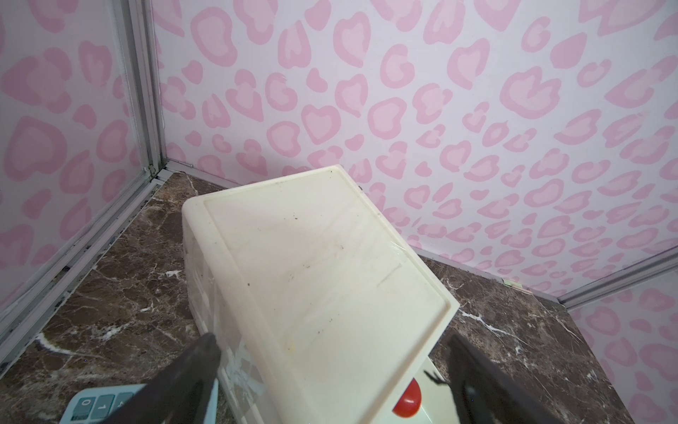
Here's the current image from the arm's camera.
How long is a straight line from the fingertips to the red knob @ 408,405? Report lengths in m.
roughly 0.134 meters

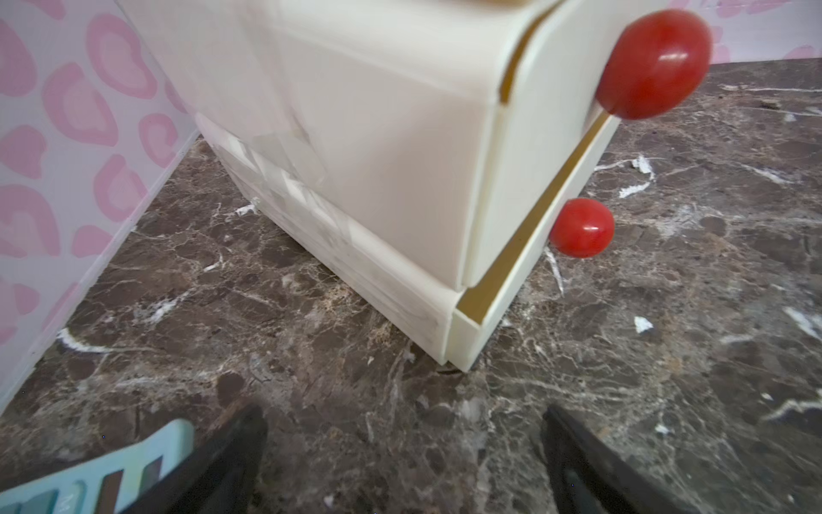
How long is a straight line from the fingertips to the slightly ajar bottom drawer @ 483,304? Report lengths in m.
roughly 0.045 meters

